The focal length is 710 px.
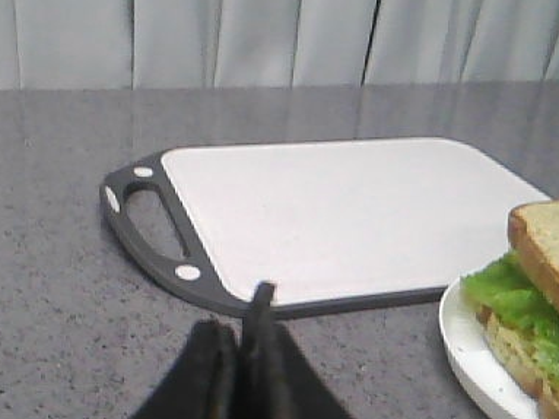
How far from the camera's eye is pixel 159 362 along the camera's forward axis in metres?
0.371

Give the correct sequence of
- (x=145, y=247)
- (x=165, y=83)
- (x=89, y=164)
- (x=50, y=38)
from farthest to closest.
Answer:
(x=165, y=83) > (x=50, y=38) > (x=89, y=164) > (x=145, y=247)

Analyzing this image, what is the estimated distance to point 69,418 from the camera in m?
0.329

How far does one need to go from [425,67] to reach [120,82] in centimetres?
37.8

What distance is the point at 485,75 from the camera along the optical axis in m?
0.930

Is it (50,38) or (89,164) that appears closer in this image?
(89,164)

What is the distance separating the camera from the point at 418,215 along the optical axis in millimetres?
548

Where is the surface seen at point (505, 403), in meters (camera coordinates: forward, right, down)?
(0.364, 0.113, 0.097)

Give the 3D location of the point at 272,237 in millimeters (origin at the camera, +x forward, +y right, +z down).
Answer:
(493, -5, 19)

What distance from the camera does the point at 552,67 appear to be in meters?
0.962

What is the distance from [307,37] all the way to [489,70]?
0.264m

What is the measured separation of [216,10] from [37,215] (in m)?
0.362

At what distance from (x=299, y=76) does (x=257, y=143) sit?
20.0cm

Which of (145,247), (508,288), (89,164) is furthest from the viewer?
(89,164)

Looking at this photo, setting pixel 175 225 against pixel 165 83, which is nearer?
pixel 175 225

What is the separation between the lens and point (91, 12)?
0.712 m

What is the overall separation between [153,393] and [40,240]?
396 millimetres

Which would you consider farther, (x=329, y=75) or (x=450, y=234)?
(x=329, y=75)

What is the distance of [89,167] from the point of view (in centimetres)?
57.5

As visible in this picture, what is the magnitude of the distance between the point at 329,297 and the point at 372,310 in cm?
2.9

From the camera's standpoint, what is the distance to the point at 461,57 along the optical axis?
0.908 meters

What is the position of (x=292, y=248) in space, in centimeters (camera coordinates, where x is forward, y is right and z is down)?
(48.1, 0.9, 2.7)

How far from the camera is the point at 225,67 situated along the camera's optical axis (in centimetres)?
79.6
